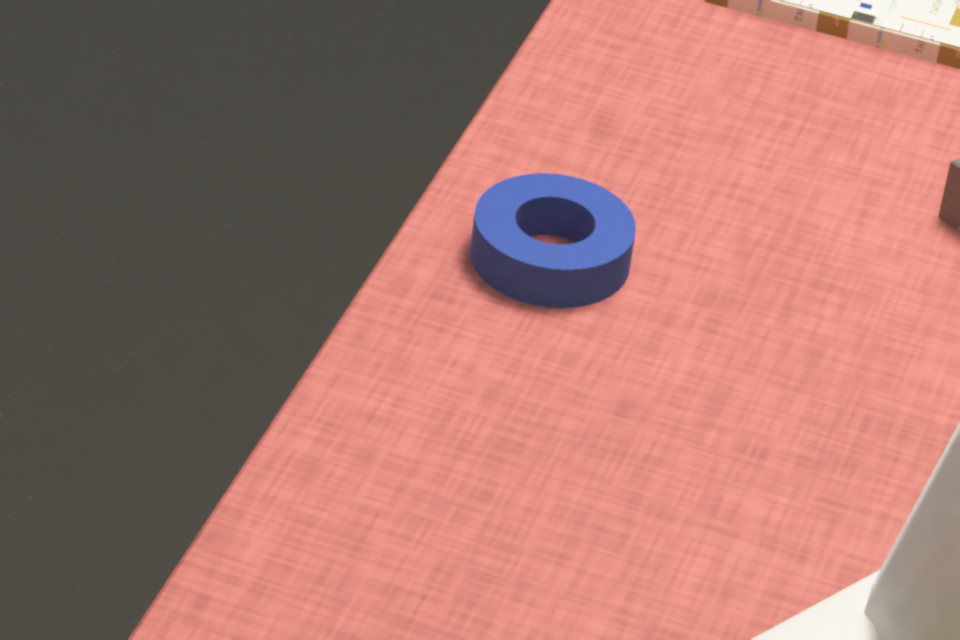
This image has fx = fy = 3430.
Pixel [889, 587] has a depth from the camera of 0.9 metres.
Measured from the camera, pixel [99, 35] is 2.7 metres away.
The camera sees pixel [957, 158] at a depth of 1.4 metres.
Along the camera's viewing axis, pixel [543, 234] is 1.4 metres out.
From the lens, pixel [447, 136] is about 2.7 metres away.
Pixel [498, 283] lies at roughly 1.3 metres from the camera.
The distance from the camera to pixel [622, 227] is 1.4 metres.
